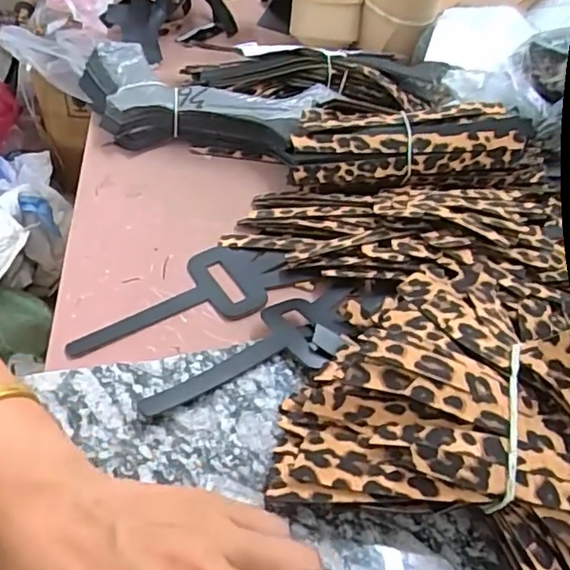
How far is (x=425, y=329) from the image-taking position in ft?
1.087

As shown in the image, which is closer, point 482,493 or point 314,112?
point 482,493

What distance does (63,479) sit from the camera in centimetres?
23.2

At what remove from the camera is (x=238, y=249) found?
43.3 cm

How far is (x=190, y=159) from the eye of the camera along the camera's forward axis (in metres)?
0.496

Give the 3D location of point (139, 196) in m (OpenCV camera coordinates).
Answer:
(-0.111, -0.068, 0.459)

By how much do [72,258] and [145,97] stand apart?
15.1 cm

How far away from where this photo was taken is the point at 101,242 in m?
0.425

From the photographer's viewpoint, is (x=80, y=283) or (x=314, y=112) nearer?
(x=80, y=283)

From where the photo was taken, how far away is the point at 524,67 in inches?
21.20

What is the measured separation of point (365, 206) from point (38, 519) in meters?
0.308

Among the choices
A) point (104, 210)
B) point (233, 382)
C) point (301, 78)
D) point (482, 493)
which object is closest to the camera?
point (482, 493)

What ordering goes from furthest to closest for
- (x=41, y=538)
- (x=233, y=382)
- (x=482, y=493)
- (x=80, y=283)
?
(x=80, y=283), (x=233, y=382), (x=482, y=493), (x=41, y=538)

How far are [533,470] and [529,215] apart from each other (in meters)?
0.222

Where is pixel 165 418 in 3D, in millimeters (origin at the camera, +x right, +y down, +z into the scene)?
(-66, 73, 331)

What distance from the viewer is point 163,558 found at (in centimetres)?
20.7

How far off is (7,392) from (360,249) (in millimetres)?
250

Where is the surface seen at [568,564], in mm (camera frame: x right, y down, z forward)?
(129, 127, 273)

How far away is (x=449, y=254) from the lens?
411mm

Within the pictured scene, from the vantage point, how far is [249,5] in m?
0.664

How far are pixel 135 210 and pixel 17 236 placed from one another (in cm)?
64.2

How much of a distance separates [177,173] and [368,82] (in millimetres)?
186
